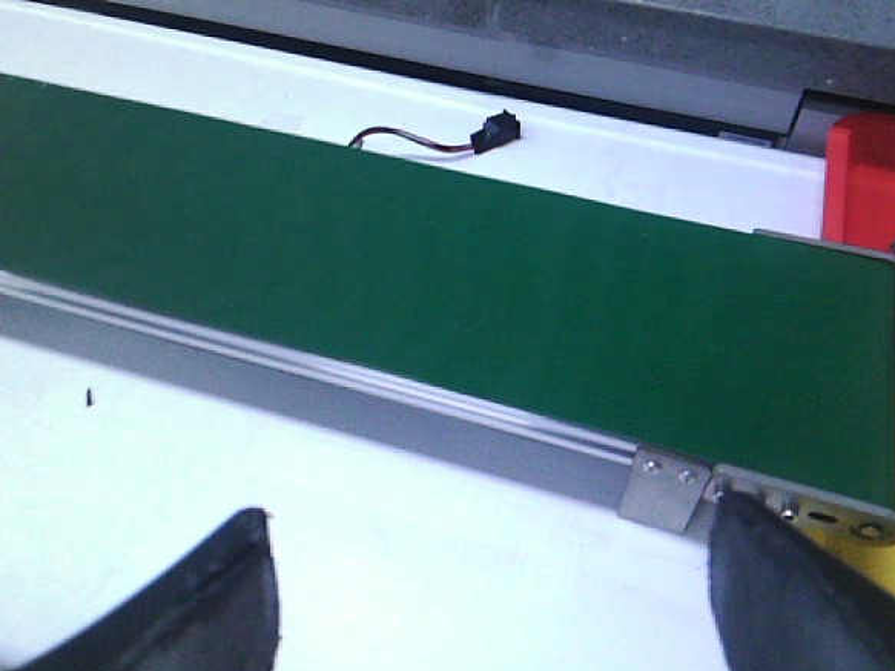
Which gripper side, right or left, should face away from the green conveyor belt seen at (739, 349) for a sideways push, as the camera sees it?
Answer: left
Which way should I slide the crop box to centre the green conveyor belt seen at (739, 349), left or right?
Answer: right
